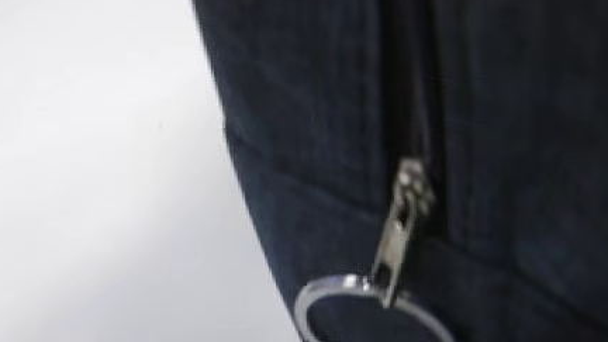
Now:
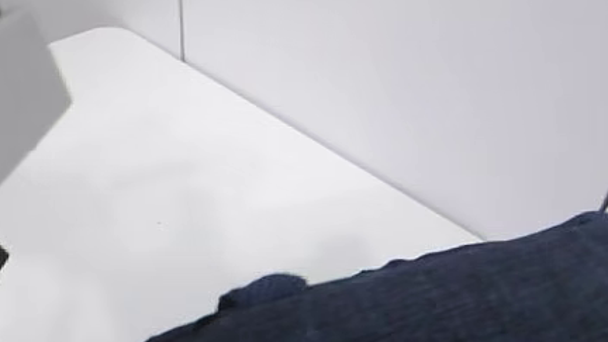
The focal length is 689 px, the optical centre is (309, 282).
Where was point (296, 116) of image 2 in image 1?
out of view
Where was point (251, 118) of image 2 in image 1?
out of view
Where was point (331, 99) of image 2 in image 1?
out of view
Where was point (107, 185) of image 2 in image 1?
out of view
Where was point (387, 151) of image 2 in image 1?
out of view
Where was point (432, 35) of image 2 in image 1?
out of view
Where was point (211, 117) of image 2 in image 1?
out of view
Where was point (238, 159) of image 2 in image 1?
out of view
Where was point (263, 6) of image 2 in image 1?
out of view
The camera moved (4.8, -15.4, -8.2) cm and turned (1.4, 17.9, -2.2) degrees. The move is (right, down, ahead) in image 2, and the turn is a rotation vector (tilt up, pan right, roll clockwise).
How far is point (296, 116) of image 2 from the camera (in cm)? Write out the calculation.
In image 1: out of view, so can't triangulate
Depth ≈ 60.0 cm
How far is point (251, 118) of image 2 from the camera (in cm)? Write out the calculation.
In image 1: out of view, so can't triangulate
Depth ≈ 61.1 cm
